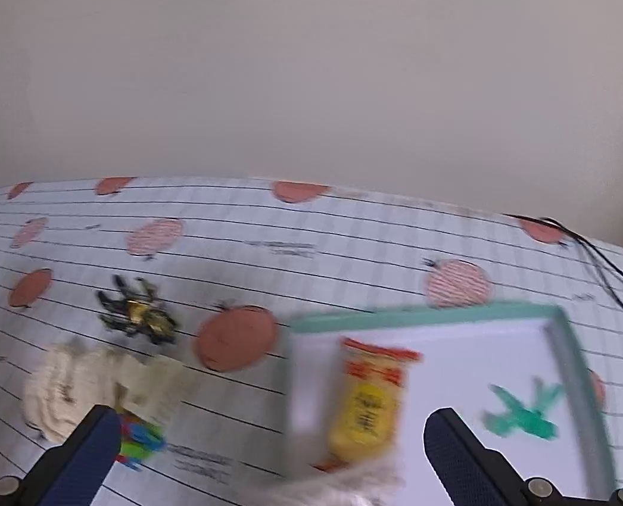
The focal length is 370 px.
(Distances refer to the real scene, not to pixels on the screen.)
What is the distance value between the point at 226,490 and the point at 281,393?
0.266 ft

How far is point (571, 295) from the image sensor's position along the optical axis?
296mm

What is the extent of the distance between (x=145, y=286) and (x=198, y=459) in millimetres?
168

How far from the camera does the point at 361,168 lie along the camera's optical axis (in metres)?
0.437

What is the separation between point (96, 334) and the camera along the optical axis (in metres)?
0.297

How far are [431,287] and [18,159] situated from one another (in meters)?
0.835

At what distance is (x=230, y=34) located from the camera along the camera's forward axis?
0.371 metres

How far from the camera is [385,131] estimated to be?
40.4 cm

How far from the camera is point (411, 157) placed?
1.360 ft

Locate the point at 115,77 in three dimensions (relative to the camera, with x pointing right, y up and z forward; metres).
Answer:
(-0.274, 0.270, 0.439)

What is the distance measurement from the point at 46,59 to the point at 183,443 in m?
0.630

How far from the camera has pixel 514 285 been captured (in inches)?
12.17

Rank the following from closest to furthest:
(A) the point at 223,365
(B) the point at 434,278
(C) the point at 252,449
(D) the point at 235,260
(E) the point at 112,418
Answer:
(E) the point at 112,418 → (C) the point at 252,449 → (A) the point at 223,365 → (B) the point at 434,278 → (D) the point at 235,260

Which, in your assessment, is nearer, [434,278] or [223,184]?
[434,278]

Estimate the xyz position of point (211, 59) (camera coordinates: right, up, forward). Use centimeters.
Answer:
(-11.4, 24.2, 39.6)

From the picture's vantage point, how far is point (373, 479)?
162 mm

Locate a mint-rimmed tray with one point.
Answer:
(579, 358)

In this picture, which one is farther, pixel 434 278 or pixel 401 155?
pixel 401 155
